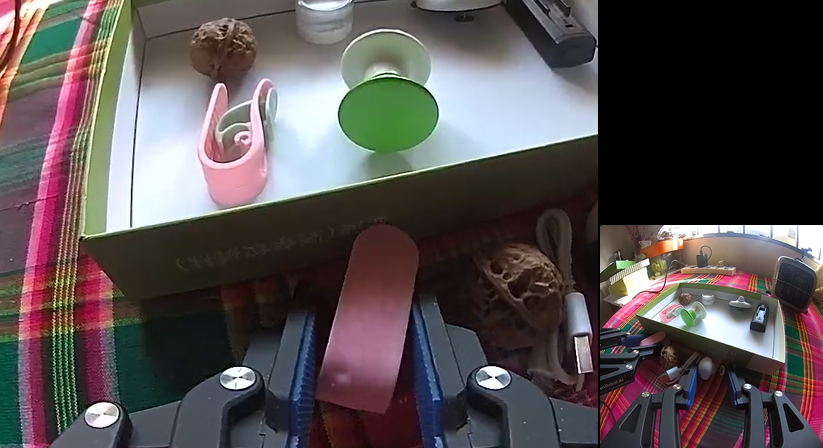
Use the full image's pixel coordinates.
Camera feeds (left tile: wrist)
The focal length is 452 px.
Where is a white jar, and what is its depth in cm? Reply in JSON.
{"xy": [324, 13], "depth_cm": 19.0}
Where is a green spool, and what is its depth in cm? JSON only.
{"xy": [387, 97], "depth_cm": 14.2}
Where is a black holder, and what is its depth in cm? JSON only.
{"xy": [551, 21], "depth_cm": 19.9}
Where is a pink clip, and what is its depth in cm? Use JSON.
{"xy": [236, 149], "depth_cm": 14.2}
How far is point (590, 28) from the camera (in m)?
0.221
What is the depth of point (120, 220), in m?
0.125
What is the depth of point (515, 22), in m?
0.224
